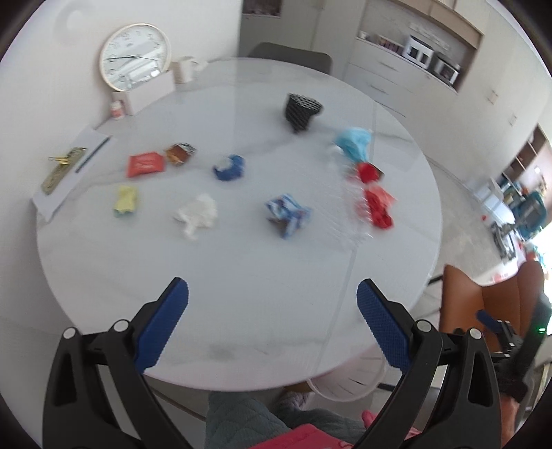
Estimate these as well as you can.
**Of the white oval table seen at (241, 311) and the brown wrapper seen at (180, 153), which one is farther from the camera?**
brown wrapper

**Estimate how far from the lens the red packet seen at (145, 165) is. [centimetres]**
36.7

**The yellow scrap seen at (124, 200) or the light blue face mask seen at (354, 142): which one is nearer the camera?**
yellow scrap

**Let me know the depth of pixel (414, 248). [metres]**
0.365

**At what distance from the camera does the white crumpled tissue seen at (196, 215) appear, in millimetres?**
313

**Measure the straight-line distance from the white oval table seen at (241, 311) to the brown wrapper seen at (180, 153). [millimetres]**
325

